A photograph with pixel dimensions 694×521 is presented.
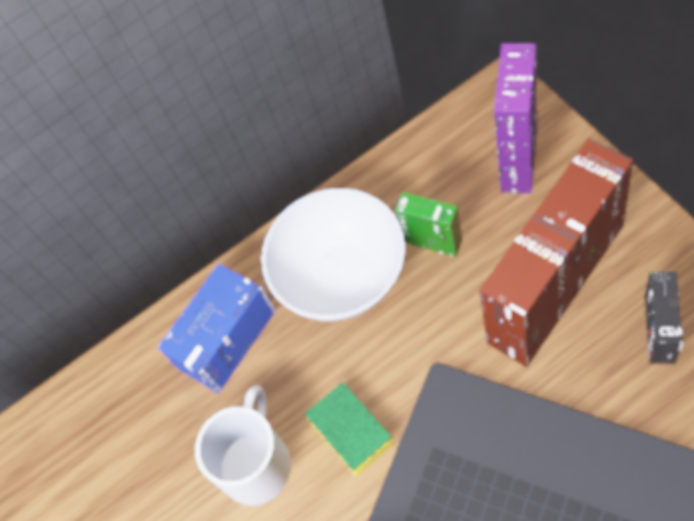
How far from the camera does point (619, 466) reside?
105.8 cm

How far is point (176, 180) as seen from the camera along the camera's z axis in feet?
5.547

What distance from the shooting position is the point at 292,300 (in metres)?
1.191

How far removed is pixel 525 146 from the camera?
113.5cm

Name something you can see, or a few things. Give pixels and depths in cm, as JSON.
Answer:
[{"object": "sponge", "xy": [349, 428], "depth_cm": 111.3}, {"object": "box", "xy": [429, 224], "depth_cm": 115.5}]

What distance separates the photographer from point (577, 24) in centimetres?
234.8

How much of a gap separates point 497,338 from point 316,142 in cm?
83.5

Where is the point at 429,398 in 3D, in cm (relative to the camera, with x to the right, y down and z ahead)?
(9.3, 15.4, 112.6)

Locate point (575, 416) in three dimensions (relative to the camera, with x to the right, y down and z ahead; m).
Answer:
(0.247, 0.168, 1.089)

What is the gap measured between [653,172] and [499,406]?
3.930ft

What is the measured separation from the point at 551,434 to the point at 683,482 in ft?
0.461

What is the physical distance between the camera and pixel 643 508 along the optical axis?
103.5 cm

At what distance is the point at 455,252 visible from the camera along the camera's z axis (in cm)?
119.8

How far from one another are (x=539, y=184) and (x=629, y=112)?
42.76 inches

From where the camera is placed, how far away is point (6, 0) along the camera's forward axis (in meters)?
1.236
